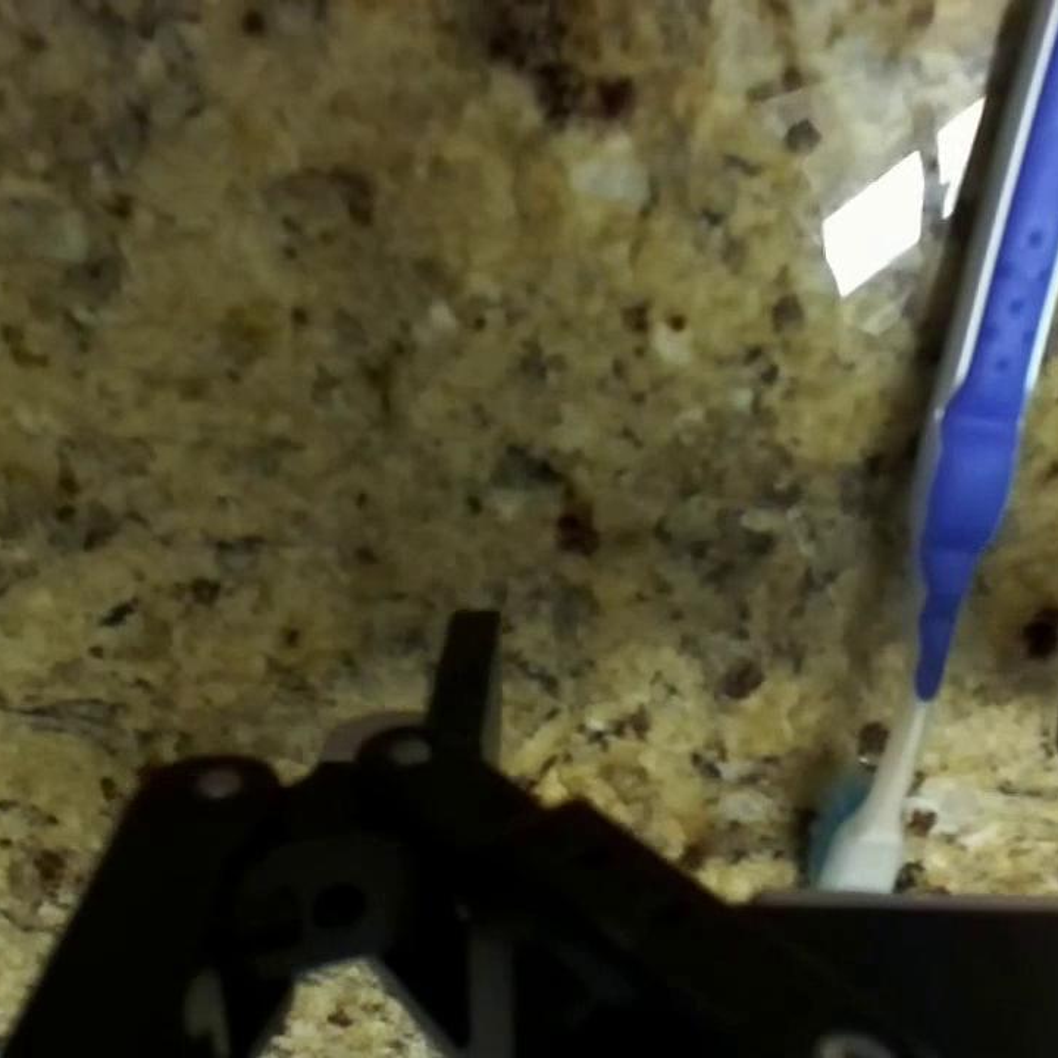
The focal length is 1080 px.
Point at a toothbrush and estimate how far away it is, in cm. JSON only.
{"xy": [1049, 127], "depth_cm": 13.1}
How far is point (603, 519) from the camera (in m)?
0.16
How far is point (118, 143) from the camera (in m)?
0.14
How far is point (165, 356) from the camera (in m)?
0.15
